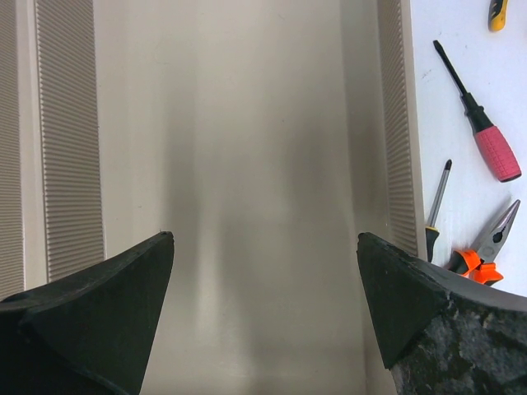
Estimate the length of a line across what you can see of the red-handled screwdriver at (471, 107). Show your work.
Physical size: about 16.0 cm
Endpoints: (435, 41), (511, 179)
Size in the image = sqrt((511 - 435)^2 + (179 - 41)^2) = 158 px
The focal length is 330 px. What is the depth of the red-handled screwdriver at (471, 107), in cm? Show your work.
Distance = focal length * physical size / size in the image = 330 * 16.0 / 158 = 33.4 cm
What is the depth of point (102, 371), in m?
0.088
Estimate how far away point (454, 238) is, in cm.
32.9
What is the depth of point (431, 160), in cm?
33.5
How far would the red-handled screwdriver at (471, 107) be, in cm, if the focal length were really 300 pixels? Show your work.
Distance = focal length * physical size / size in the image = 300 * 16.0 / 158 = 30.4 cm
